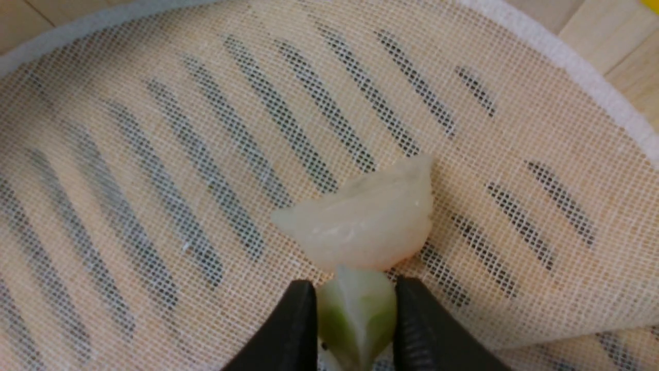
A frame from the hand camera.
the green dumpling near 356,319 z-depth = 3.9 inches.
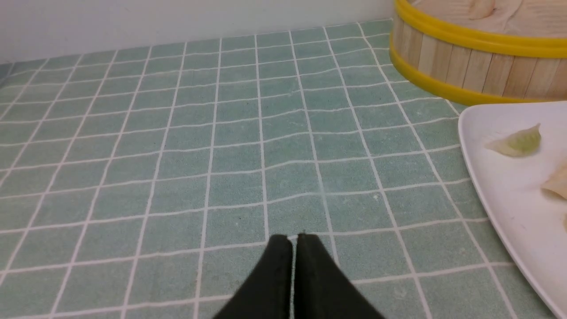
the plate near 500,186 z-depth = 12.0 inches.
